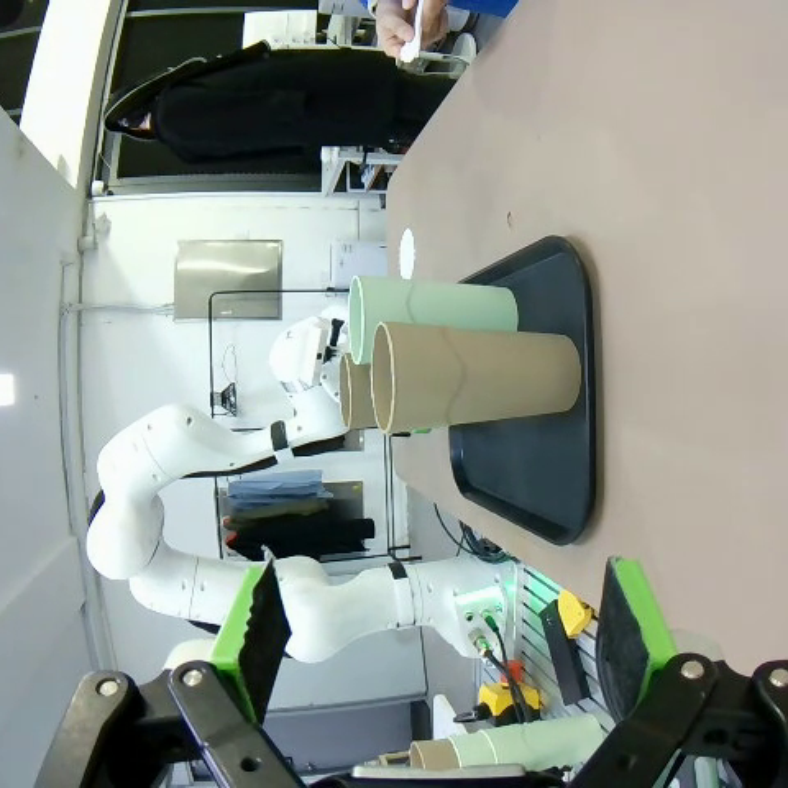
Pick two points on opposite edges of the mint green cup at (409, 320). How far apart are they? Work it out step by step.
Real span ≈ 16.7 cm
Edge pixels: (350, 320), (517, 320)
Apparent span = 517 - 350 = 167 px
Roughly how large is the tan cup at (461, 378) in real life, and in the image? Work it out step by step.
Real span ≈ 17.1 cm
Edge pixels: (371, 378), (580, 378)
Apparent span = 580 - 371 = 209 px
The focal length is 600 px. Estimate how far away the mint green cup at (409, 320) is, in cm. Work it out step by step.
Distance from the camera = focal length · real span / apparent span = 600 · 16.7 / 167 = 60.0 cm
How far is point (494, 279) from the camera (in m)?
0.616
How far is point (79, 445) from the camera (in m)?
3.740
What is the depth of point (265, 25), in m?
2.653
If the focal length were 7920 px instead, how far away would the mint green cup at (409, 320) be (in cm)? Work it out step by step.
Distance from the camera = focal length · real span / apparent span = 7920 · 16.7 / 167 = 792.0 cm
